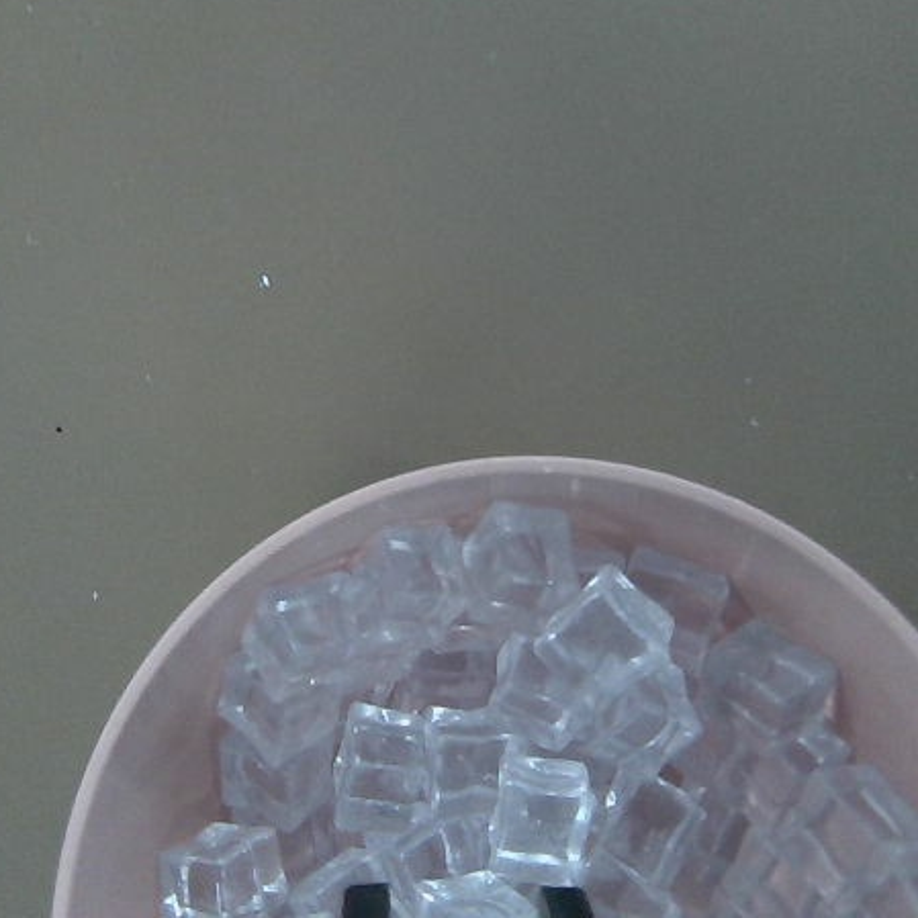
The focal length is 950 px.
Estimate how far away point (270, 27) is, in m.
0.345
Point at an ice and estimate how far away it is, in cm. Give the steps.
Pixel: (223, 871)
Edges: (160, 872), (280, 866)
Size in pixels = sqrt((280 - 160)^2 + (872 - 866)^2) = 120 px
True size: about 3.1 cm
Distance = focal length * true size / size in pixels = 950 * 3.1 / 120 = 24.5 cm
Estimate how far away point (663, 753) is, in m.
0.250
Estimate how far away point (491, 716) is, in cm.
25.2
